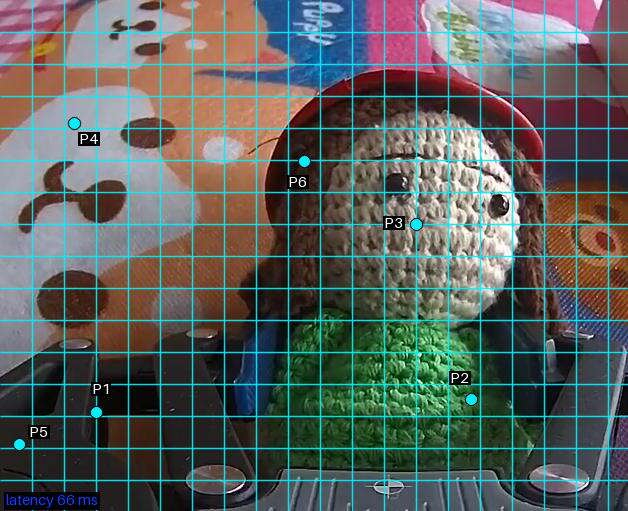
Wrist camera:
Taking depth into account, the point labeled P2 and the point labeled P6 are 0.064m apart.
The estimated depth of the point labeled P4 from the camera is 0.233m.
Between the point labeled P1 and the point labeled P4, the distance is 0.181m.
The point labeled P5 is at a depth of 0.069m.
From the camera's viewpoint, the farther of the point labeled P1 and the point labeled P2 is the point labeled P2.
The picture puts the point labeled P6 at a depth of 0.133m.
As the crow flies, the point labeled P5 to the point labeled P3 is 0.086m.
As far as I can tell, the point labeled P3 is 0.119m from the camera.
